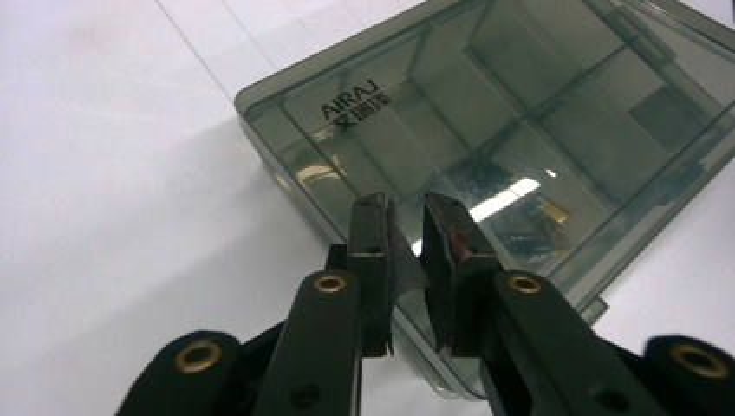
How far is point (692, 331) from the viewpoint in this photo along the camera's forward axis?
18.7cm

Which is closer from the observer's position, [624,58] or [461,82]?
[461,82]

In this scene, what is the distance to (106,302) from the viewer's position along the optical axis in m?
0.152

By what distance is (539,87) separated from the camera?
0.609 feet

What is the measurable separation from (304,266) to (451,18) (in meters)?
0.140

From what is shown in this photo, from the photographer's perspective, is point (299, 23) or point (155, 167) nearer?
point (155, 167)

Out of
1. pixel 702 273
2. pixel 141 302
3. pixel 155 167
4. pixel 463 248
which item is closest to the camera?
pixel 463 248

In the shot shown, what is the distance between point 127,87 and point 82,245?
81mm

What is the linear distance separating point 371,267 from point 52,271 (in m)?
0.150

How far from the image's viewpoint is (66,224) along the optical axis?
16.0cm

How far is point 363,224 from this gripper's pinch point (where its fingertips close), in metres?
0.024

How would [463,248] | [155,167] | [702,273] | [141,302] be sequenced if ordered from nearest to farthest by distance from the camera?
[463,248] < [141,302] < [155,167] < [702,273]

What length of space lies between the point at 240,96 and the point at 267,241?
0.210 feet

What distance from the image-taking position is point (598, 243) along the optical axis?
160mm

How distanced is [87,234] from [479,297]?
16.5 cm

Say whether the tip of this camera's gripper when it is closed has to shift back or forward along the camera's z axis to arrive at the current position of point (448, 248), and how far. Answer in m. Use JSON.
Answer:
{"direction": "back", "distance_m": 0.030}

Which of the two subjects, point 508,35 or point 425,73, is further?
point 508,35

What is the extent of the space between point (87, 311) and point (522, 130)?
0.666ft

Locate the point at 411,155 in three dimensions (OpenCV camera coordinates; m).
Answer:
(0.018, -0.022, 0.154)

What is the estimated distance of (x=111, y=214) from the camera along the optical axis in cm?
16.4

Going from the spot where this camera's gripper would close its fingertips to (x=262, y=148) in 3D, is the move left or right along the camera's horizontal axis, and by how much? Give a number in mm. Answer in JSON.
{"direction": "left", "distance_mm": 50}

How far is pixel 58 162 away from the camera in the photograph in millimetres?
168

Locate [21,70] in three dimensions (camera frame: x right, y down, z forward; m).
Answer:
(-0.167, -0.067, 0.180)

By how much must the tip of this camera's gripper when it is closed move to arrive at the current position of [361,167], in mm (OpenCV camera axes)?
(-12, -23, 31)

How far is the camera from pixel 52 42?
18.8cm

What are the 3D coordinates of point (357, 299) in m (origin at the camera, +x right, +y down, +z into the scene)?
(-0.002, 0.016, 0.068)

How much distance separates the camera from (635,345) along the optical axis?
18.0cm
